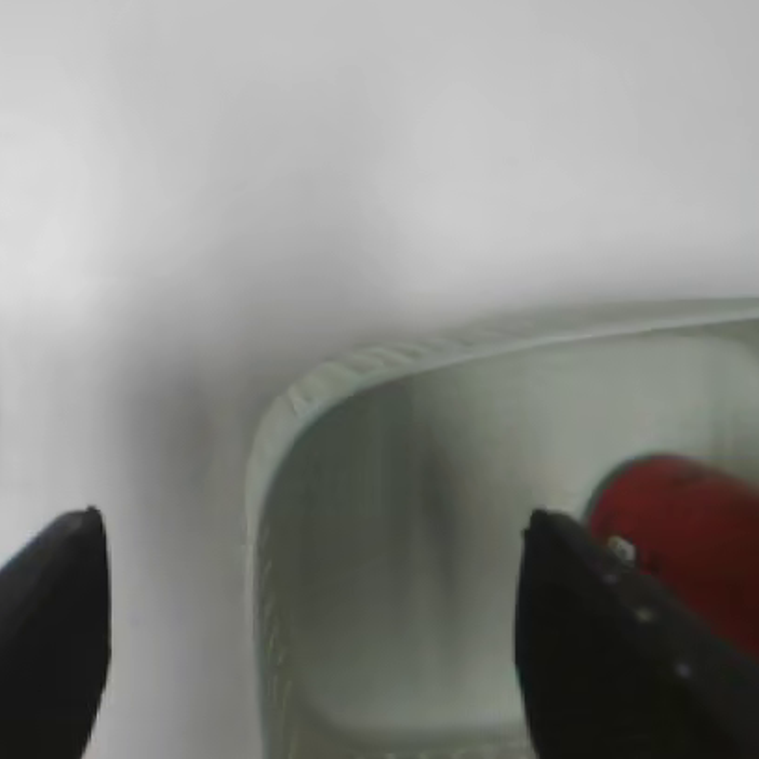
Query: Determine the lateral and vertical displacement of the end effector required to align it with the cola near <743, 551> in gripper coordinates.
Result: right by 11cm, then down by 6cm
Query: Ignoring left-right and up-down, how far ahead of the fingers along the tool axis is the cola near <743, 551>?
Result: approximately 9cm
